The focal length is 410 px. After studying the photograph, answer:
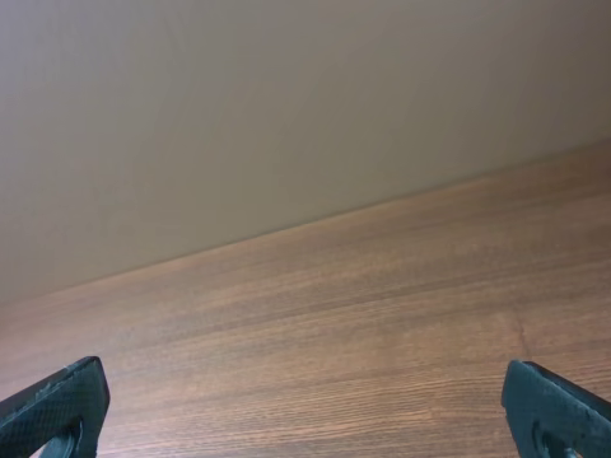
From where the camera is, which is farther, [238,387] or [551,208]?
[551,208]

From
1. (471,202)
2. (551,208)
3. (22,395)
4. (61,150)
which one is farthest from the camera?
(61,150)

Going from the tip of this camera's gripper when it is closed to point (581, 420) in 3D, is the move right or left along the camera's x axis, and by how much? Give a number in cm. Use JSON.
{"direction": "right", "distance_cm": 4.5}

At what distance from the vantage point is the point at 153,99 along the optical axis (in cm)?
58.5

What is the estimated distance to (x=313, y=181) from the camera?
616 mm

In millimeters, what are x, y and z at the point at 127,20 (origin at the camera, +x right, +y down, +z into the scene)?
(-231, -271, 538)

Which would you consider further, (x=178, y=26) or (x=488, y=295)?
(x=178, y=26)

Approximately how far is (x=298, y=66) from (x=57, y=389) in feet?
1.723

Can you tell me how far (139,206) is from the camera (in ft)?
2.205

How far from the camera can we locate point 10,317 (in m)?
0.747

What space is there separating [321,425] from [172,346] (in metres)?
0.236

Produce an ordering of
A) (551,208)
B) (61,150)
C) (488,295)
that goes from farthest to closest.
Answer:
(61,150) > (551,208) > (488,295)

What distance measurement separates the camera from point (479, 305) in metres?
0.359

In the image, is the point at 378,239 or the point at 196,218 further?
the point at 196,218

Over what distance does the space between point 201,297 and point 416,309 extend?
30.1 centimetres

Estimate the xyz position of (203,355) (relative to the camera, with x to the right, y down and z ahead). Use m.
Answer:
(-0.109, 0.135, 0.442)

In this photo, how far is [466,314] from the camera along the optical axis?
0.356 metres

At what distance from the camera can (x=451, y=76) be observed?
20.68 inches

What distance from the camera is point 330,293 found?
459 mm

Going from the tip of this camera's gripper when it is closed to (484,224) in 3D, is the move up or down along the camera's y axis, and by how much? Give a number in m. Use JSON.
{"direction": "up", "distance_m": 0.040}

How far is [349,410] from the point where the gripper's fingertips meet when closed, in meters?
0.245

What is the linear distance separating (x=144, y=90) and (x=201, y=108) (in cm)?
8.3

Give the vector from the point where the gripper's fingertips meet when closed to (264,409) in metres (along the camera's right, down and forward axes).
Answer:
(-0.036, 0.116, 0.250)

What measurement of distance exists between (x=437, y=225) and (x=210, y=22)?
38.6 cm

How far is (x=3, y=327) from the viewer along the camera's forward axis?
71.6 cm

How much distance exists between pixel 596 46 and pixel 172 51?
0.535 meters

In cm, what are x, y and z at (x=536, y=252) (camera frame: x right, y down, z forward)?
(22.5, 2.3, 39.5)
